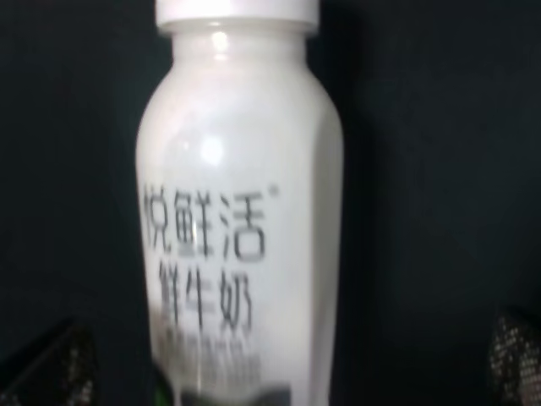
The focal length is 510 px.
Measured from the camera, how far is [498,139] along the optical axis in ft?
0.539

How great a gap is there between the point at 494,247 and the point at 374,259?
0.132ft

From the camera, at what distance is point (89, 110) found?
0.158m

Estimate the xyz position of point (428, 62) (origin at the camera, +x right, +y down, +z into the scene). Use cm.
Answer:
(4.7, -4.3, 15.7)

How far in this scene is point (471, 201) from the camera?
0.169 meters

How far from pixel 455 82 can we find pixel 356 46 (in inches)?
1.28

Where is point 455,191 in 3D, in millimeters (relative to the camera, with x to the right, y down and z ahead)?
(59, -4, 168)

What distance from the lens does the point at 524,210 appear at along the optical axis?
0.171m

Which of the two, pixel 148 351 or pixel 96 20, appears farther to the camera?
pixel 148 351

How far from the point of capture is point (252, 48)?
0.107 meters

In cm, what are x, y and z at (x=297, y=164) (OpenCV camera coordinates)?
(0.5, -0.8, 10.7)

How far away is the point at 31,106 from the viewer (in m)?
0.157

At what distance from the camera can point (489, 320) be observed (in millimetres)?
179

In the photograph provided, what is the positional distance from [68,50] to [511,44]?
13.2cm

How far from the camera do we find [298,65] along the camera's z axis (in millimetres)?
114

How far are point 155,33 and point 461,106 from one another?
3.77 inches

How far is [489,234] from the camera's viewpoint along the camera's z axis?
173 millimetres

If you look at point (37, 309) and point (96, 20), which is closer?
point (96, 20)

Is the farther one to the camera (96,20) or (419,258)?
(419,258)

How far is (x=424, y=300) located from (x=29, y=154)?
0.137 metres

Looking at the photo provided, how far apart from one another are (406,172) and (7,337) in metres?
0.145
